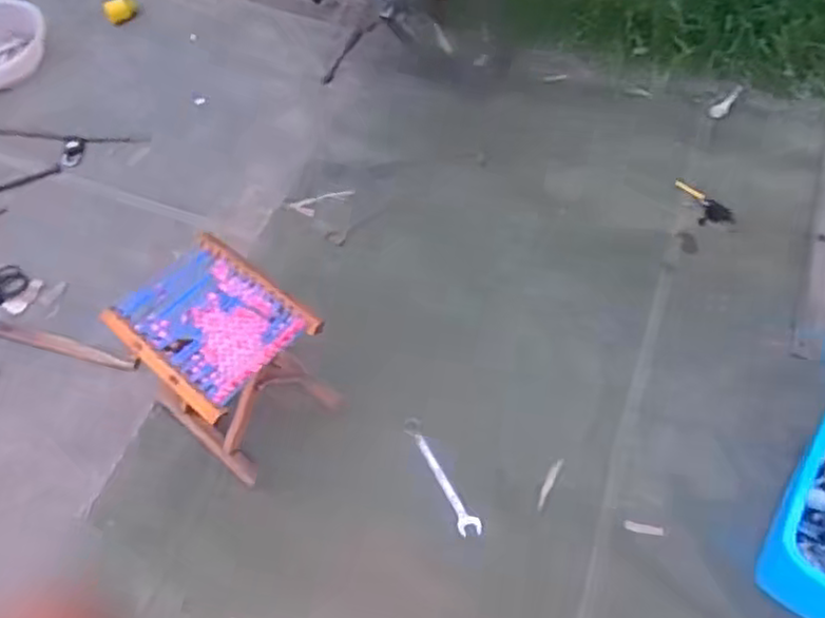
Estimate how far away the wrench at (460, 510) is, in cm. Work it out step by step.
Edges: (413, 419), (475, 536)
Actual span across the view ≈ 24.4 cm
Span in the image = √((475 - 413)² + (536 - 419)²) = 132 px
Focal length ≈ 720 px
Depth = focal length · actual span / span in the image = 720 · 24.4 / 132 = 133.1 cm
